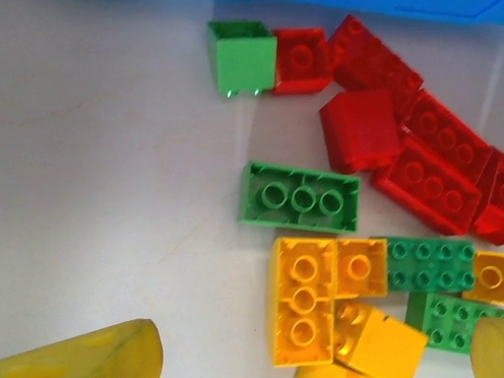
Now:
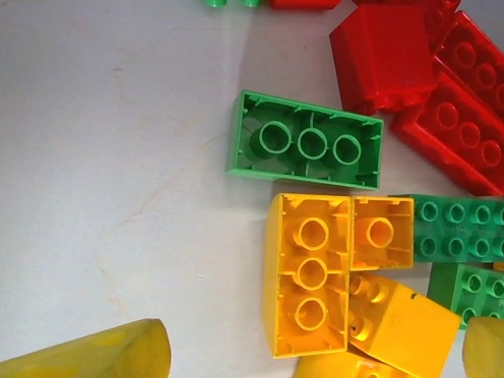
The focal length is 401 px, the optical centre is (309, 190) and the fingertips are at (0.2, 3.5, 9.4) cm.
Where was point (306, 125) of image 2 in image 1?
[299, 184]
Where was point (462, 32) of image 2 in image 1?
[425, 105]
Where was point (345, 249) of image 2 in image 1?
[331, 281]
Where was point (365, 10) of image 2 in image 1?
[343, 95]
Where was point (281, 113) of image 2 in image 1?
[281, 175]
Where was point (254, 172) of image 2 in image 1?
[259, 221]
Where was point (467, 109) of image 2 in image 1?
[432, 166]
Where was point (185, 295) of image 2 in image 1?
[206, 319]
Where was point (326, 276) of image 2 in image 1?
[315, 303]
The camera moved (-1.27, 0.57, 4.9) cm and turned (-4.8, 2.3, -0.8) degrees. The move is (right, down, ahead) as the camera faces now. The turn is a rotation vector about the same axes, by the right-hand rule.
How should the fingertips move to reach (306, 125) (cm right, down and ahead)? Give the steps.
In image 1: (299, 184)
Lens distortion: small
Corrected for the turn = (299, 184) rotated by (4.8, -2.3, 0.8) degrees = (283, 150)
Parallax in y = 150 - 125 = 25 px
Pixels from centre = 150 - 190 = -40 px
Depth = (focal length * move down - pixels from centre * move ahead) / parallax = (401 * 0.57 - (-40) * 4.9) / 25 = (228.57 - (-196)) / 25 = 424.57 / 25 = 17.0 cm
Right of the camera = (x - centre x) * depth / focal length = (306 - 309) * 17.0 / 401 = -0.1 cm
Down from the camera = (y - centre y) * depth / focal length = (125 - 190) * 17.0 / 401 = -2.8 cm
Offset = (right, down, depth) - fingertips = (-0.1, -2.8, 17.0) - (0.2, 3.5, 9.4) = (-0.3, -6.3, 7.6) cm
Between the fingers? no
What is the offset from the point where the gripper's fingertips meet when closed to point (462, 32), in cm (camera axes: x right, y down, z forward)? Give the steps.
In image 1: (425, 105)
Lens distortion: small
Corrected for the turn = (425, 105) rotated by (4.8, -2.3, 0.8) degrees = (411, 72)
Parallax in x = 411 - 462 = -51 px
Pixels from centre = 411 - 309 = 102 px
Depth = (focal length * move right - pixels from centre * move ahead) / parallax = (401 * (-1.27) - 102 * 4.9) / (-51) = (-509.27 - 499.8) / (-51) = -1009.07 / (-51) = 19.8 cm
Right of the camera: about 7.7 cm
Down from the camera: about -7.9 cm
Offset = (right, down, depth) - fingertips = (7.7, -7.9, 19.8) - (0.2, 3.5, 9.4) = (7.5, -11.4, 10.4) cm
Between the fingers? no
